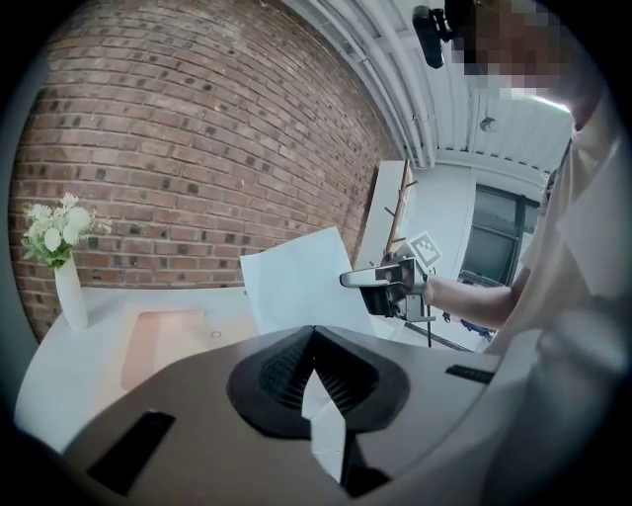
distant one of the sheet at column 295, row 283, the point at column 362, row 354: The sheet at column 295, row 283
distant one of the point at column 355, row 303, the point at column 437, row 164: The point at column 437, row 164
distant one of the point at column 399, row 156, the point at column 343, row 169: The point at column 399, row 156
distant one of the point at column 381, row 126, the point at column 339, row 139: The point at column 381, row 126
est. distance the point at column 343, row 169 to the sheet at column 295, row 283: 1.048 m
